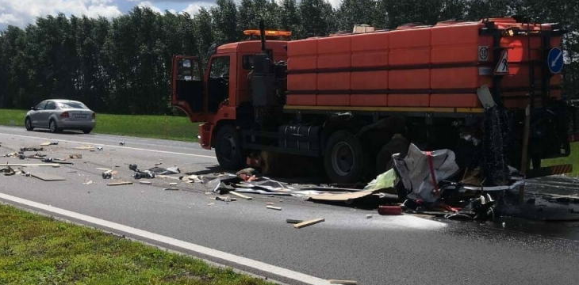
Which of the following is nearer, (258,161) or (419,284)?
(419,284)

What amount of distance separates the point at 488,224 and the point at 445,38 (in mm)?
3331

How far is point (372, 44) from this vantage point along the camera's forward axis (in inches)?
502

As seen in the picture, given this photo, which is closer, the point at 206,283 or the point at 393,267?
the point at 206,283

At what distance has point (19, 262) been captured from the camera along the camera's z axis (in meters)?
6.40

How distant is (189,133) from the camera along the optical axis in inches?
1286

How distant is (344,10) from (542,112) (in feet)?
134

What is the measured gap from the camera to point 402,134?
41.2ft

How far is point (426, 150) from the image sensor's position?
12.1 metres

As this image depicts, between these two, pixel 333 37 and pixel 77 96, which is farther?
pixel 77 96

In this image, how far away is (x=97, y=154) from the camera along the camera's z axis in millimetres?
19083

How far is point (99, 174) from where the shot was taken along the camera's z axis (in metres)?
14.6

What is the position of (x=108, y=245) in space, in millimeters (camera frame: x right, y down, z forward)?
(-1788, 1023, 7152)

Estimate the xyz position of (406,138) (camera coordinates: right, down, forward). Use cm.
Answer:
(191, -6, 1245)

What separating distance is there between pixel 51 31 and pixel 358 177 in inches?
2496

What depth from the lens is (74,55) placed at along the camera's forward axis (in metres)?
69.5

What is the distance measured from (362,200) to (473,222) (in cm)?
182

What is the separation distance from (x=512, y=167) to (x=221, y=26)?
144 feet

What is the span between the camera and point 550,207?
10.6 metres

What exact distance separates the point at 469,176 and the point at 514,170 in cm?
61

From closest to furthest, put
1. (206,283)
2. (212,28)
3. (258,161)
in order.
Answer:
1. (206,283)
2. (258,161)
3. (212,28)

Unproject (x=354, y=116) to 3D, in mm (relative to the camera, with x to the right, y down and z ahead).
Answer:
(1145, -456, 13307)

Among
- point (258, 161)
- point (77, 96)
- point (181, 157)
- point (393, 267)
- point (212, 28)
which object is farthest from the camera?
point (77, 96)
